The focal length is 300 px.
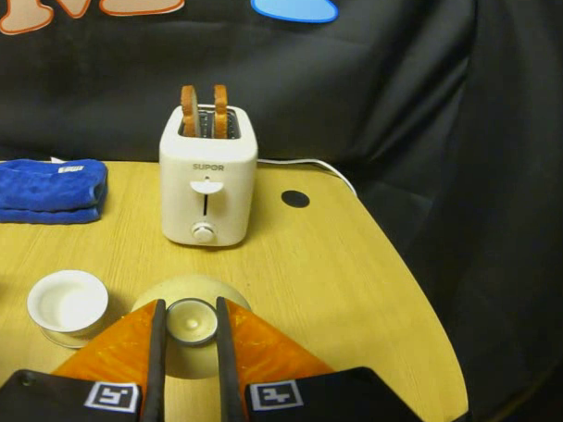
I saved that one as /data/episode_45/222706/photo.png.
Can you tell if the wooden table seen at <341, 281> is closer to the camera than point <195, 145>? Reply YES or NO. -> NO
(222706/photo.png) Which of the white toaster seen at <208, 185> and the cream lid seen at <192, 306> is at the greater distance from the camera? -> white toaster
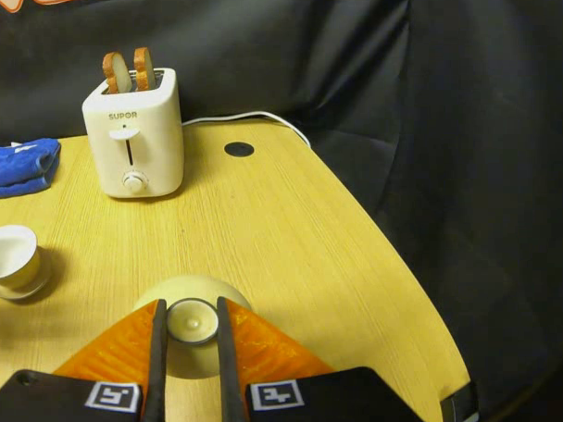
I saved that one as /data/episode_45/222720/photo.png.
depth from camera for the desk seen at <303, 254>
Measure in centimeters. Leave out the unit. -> 36.9
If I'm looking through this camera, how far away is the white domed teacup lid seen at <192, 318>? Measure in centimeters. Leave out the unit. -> 13.2
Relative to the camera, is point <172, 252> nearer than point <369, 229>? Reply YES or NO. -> YES
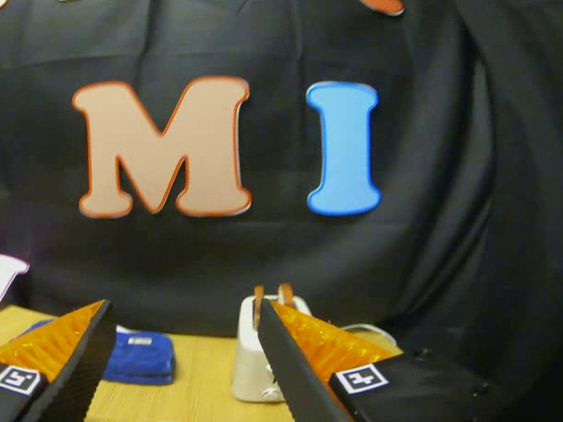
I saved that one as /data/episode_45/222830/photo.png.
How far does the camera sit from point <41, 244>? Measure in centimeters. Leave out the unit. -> 55.7
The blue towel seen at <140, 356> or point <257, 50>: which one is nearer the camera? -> blue towel seen at <140, 356>
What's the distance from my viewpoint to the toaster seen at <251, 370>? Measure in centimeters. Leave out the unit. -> 39.8
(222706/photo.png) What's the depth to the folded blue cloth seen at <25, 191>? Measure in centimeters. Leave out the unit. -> 37.4
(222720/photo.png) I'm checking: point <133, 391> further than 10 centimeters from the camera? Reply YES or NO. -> NO
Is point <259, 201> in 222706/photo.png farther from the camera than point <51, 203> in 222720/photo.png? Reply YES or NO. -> YES
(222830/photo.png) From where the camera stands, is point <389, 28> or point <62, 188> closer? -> point <62, 188>
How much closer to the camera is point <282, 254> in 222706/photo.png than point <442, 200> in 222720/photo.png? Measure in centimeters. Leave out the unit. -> 20.2
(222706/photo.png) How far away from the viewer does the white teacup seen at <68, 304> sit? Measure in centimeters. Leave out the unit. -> 24.8
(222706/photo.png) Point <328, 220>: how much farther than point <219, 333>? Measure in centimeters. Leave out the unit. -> 41.8
